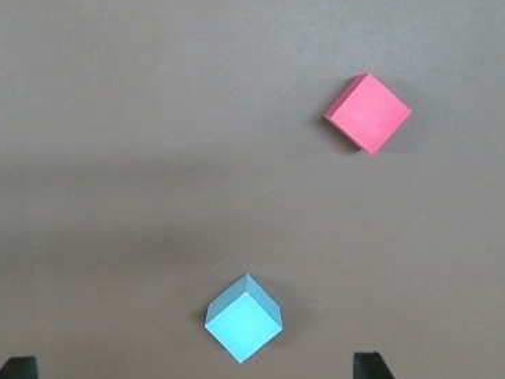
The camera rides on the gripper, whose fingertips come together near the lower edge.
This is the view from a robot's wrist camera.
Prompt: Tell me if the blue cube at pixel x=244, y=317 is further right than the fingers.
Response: Yep

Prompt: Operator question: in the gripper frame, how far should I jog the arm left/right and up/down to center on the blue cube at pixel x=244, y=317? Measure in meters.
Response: Right by 0.027 m / down by 0.148 m

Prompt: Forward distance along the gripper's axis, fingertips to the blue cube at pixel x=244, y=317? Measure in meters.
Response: 0.395 m

